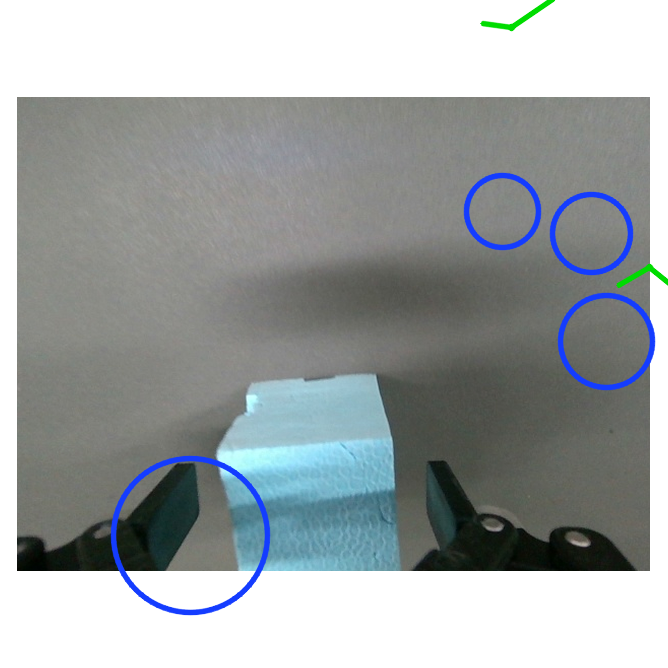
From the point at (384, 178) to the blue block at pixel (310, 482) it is 12.0 cm.
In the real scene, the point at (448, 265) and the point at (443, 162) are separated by 4.2 cm, point to point.
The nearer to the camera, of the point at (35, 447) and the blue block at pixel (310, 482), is the blue block at pixel (310, 482).
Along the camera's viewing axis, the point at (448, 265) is 17.0 cm out.
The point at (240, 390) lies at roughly 18.2 cm from the camera.
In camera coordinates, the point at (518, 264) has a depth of 17.0 cm.
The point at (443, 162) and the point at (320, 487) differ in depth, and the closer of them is the point at (320, 487).
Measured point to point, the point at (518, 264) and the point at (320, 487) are 12.5 cm apart.
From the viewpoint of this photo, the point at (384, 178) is 16.2 cm away.
